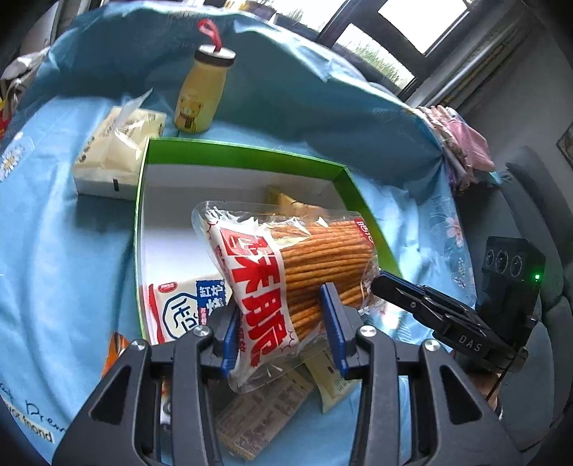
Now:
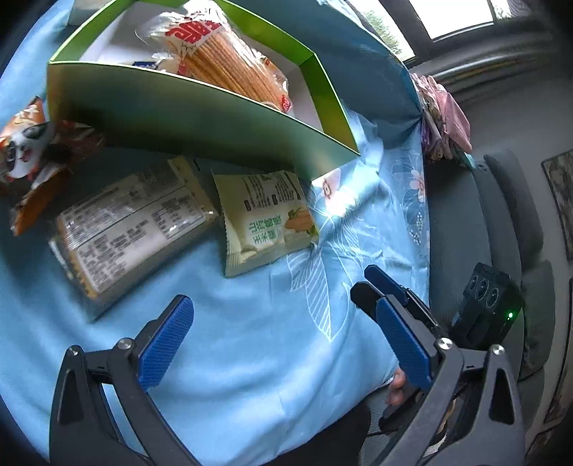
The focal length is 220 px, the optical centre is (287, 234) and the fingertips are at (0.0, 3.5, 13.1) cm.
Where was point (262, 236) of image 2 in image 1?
[343, 384]
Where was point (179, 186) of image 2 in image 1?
[284, 380]
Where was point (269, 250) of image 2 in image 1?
[348, 388]
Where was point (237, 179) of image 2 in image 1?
[320, 355]
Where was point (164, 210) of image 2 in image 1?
[280, 401]
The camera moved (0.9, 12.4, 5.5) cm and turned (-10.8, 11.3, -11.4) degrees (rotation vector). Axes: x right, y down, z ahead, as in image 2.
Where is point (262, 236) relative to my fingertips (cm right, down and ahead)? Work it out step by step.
Match in image 1: (343, 384)
Lens distortion: too large to triangulate
Depth by eye ≈ 16.6 cm
Right of the camera = (x - centre x) × depth / focal length = (262 - 287) × 16.6 / 220 = -1.9 cm
Down from the camera = (y - centre y) × depth / focal length = (236 - 234) × 16.6 / 220 = 0.2 cm
From the fingertips = (right, down, depth) - fingertips = (-1.9, 0.2, 16.6) - (0.0, 3.5, 13.1) = (-1.9, -3.3, 3.5) cm
If I closed now, would that point be between the fingertips? no
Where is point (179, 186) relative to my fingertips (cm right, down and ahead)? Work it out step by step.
Match in image 1: (284, 380)
Lens distortion: too large to triangulate
Depth by eye ≈ 12.8 cm
Right of the camera ≈ -7.0 cm
Down from the camera ≈ -3.1 cm
From the fingertips = (right, down, depth) - fingertips = (-7.0, -3.1, 12.8) - (0.0, 3.5, 13.1) = (-7.0, -6.6, -0.3) cm
If I closed now, would that point be between the fingertips? no
